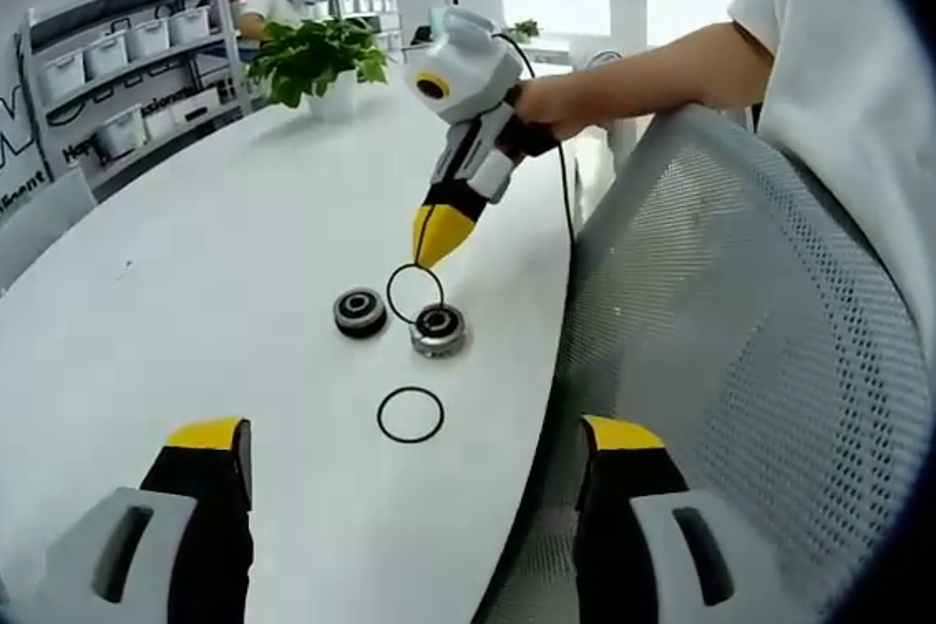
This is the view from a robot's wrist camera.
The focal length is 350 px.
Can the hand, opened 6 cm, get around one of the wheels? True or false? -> True.
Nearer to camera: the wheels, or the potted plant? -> The wheels are closest.
